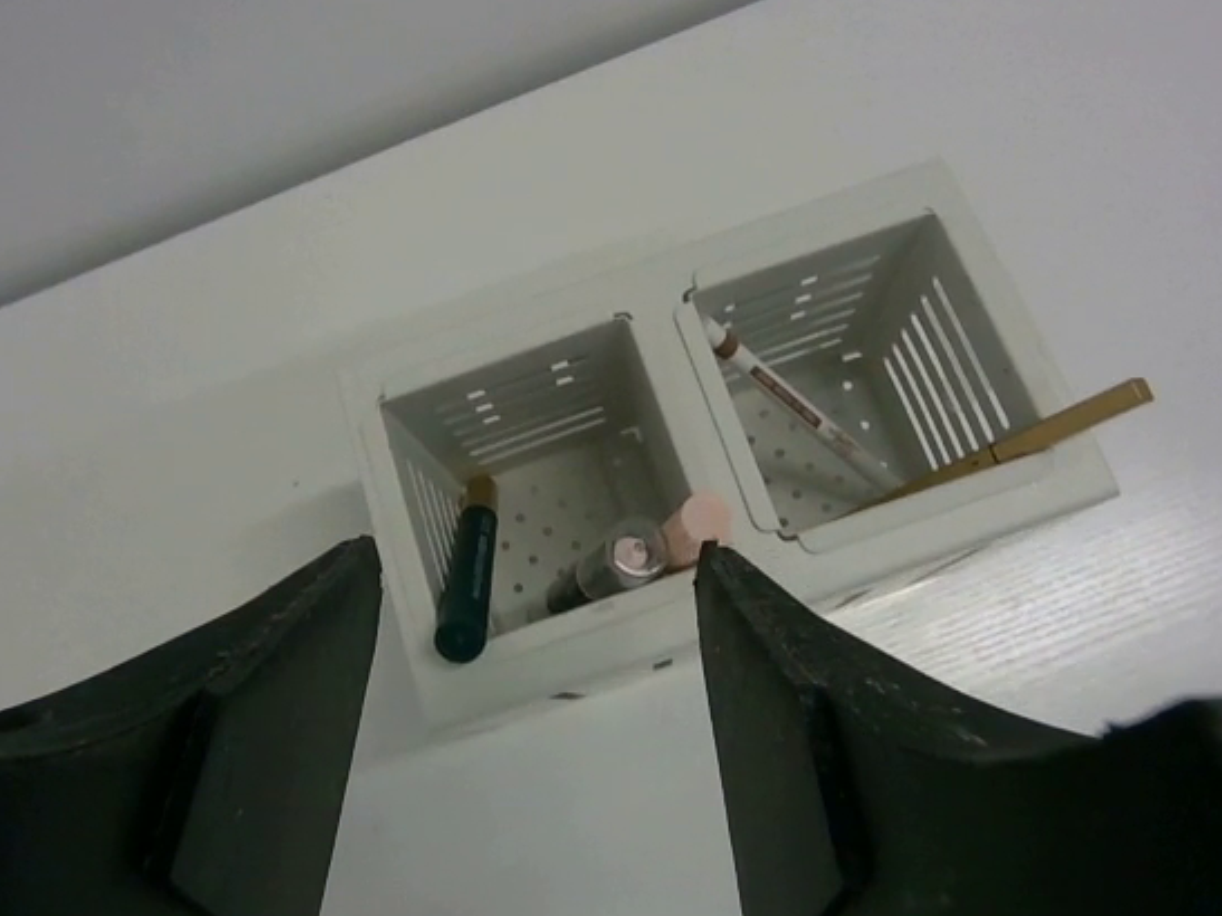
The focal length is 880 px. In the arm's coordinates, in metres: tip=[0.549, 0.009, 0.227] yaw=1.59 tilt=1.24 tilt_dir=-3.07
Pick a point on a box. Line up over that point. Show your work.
Box: pixel (526, 351)
Spot straight below the gripper: (593, 632)
Error right in the picture ≈ -0.018 m
Error up in the picture ≈ 0.079 m
Picture right, in the arm's axes = (cos(yaw), sin(yaw)) = (cos(1.59), sin(1.59)) = (-0.019, 1.000)
Picture up, in the arm's axes = (-sin(yaw), cos(yaw)) = (-1.000, -0.019)
Move = error right * picture right + error up * picture up = -0.018 * (-0.019, 1.000) + 0.079 * (-1.000, -0.019) = (-0.079, -0.020) m
New position = tip + move = (0.549, 0.009) + (-0.079, -0.020) = (0.470, -0.011) m
Length of the move = sqrt((-0.079)^2 + (-0.020)^2) = 0.081 m
Lined up before moving (within 0.02 m)? 0.081 >= 0.02, so no
